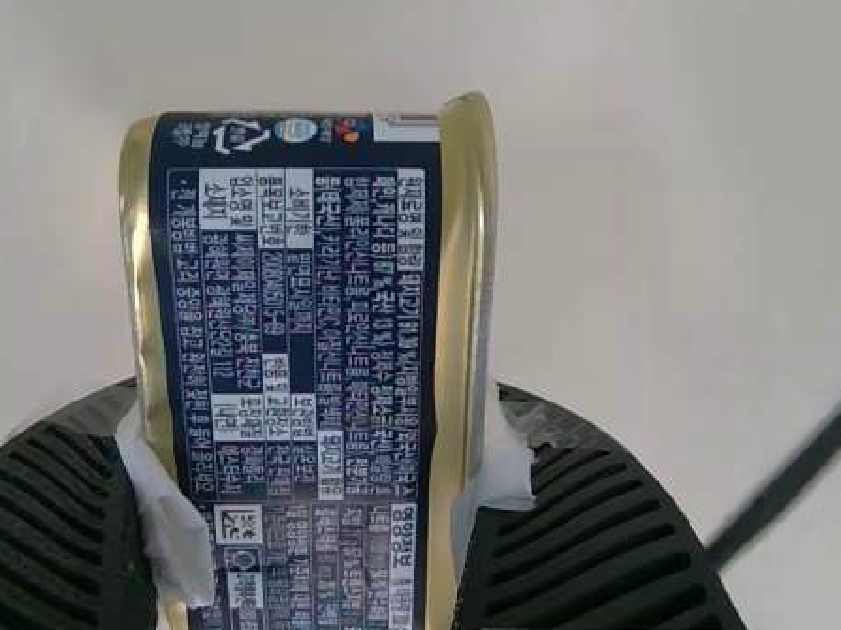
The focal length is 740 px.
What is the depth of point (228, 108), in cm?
19.0
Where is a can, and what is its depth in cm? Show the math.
Location: (311, 251)
Endpoints: (139, 398), (486, 376)
Apparent span = √((486 − 139)² + (398 − 376)²) = 348 px
True span ≈ 4.6 cm
Distance = focal length × true span / apparent span = 740 × 4.6 / 348 = 9.8 cm
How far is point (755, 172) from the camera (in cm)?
24.8
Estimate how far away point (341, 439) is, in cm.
10.1
